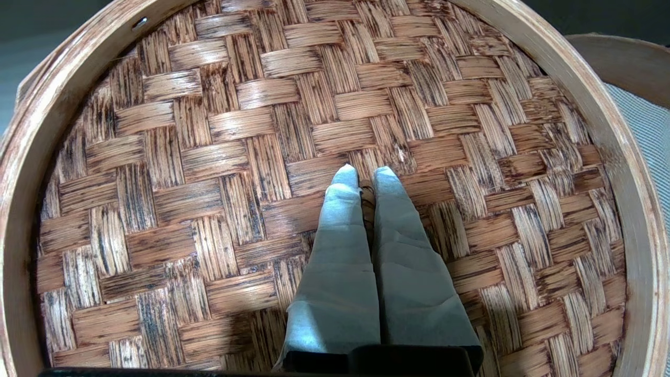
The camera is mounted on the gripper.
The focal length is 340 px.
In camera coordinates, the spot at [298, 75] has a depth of 5.6 in.
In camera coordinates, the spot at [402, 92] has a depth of 5.7 in.
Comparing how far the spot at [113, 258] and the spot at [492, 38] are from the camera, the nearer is the spot at [113, 258].
